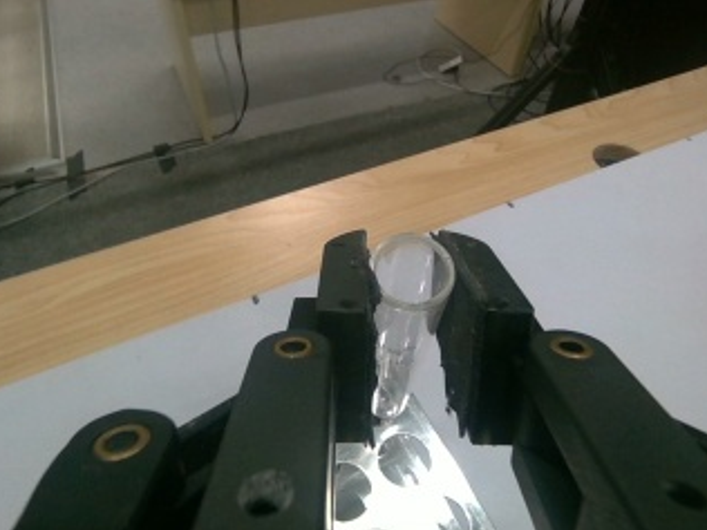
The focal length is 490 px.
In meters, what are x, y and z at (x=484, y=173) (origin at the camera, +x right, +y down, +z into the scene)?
(0.113, -0.079, 0.420)

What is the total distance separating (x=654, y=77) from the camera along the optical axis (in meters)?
1.268

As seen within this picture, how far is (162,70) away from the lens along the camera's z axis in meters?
1.831

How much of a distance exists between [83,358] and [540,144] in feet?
1.333

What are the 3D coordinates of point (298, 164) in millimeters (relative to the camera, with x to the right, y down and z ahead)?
(-164, -302, 1459)

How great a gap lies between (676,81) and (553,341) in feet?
1.953

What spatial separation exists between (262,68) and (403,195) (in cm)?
164.1

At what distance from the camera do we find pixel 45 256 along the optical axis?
121.6cm

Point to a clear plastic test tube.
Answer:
[401, 318]

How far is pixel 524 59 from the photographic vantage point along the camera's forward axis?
1757 mm

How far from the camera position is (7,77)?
179.1cm

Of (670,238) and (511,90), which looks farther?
(511,90)

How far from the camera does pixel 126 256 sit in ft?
1.155

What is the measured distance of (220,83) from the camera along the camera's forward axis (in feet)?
5.782

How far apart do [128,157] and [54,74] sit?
2.166 ft

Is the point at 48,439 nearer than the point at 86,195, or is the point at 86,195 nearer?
the point at 48,439

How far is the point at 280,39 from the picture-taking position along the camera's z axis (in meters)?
2.007

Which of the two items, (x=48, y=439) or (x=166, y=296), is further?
(x=166, y=296)
